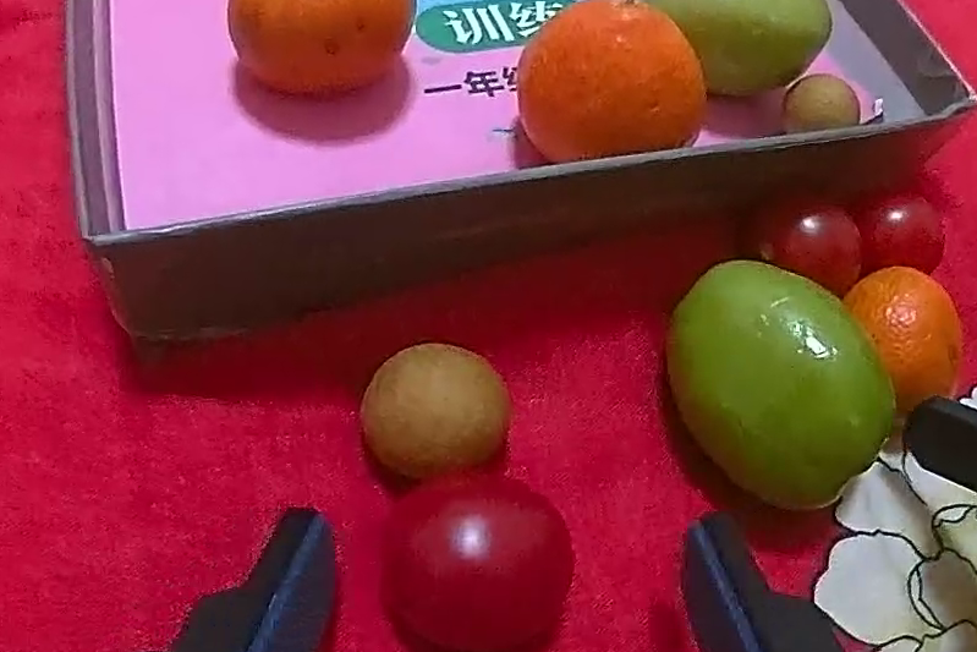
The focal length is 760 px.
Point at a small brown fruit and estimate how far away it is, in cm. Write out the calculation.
Pixel: (434, 412)
Opposite edges: (361, 426), (509, 392)
Span in the image = √((509 - 361)² + (426 - 392)²) = 152 px
Actual span ≈ 2.7 cm
Depth = focal length · actual span / span in the image = 760 · 2.7 / 152 = 13.5 cm
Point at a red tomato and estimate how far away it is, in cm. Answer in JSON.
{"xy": [479, 565], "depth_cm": 11.6}
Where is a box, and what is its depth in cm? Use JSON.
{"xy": [532, 217], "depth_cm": 14.4}
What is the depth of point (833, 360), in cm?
13.9
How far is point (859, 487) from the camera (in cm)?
16.1
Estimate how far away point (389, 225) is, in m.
0.128
